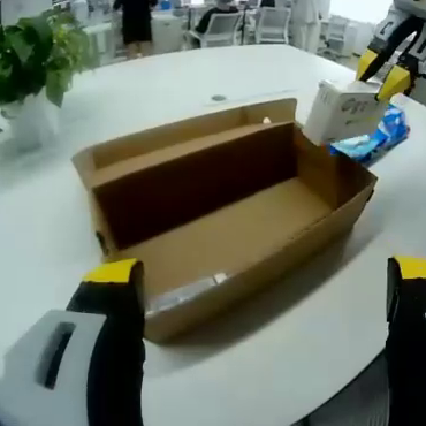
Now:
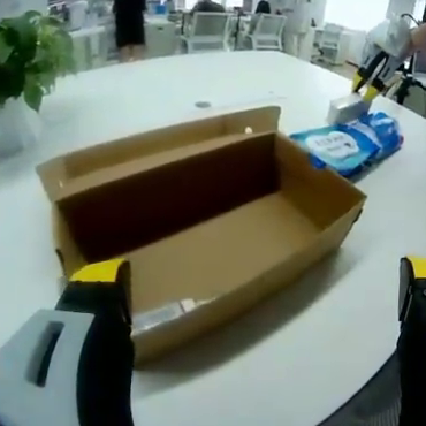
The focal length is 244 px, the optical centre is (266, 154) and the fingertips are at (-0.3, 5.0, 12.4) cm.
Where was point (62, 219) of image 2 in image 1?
[98, 205]
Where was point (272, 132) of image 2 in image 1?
[290, 122]
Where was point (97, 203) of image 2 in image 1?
[129, 189]
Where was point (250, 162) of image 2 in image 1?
[270, 150]
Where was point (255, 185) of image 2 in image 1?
[275, 171]
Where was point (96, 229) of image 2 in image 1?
[128, 215]
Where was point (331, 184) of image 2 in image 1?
[344, 170]
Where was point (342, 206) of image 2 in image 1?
[355, 189]
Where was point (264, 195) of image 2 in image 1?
[284, 179]
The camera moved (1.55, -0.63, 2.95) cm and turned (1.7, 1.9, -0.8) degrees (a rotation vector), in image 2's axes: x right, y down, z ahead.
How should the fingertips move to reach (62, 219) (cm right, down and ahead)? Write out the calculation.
In image 1: (98, 205)
Lens distortion: too large to triangulate
Depth ≈ 17.2 cm
Right of the camera ≈ -20.2 cm
Down from the camera ≈ 6.4 cm
From the fingertips = (right, down, depth) − fingertips = (-20.2, 6.4, 17.2) − (-0.3, 5.0, 12.4) = (-19.9, 1.4, 4.8) cm
Between the fingers? no
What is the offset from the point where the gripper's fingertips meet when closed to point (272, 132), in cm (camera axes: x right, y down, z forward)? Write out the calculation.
In image 1: (290, 122)
Lens distortion: small
Without the rotation = (290, 122) rotated by (-1.7, -1.9, 0.8) degrees = (282, 130)
Disparity in x = 282 − 272 = 10 px
Pixels from centre = 282 − 266 = 16 px
Depth = (focal length × move right − pixels from centre × move ahead) ÷ disparity = (244 × 1.55 − 16 × 2.95) ÷ 10 = (378.2 − 47.2) ÷ 10 = 331 ÷ 10 = 33.1 cm
Right of the camera = (x − centre x) × depth ÷ focal length = (272 − 266) × 33.1 ÷ 244 = 0.8 cm
Down from the camera = (y − centre y) × depth ÷ focal length = (132 − 154) × 33.1 ÷ 244 = -3.0 cm
From the fingertips = (right, down, depth) − fingertips = (0.8, -3.0, 33.1) − (-0.3, 5.0, 12.4) = (1.1, -8.0, 20.7) cm
Between the fingers? no
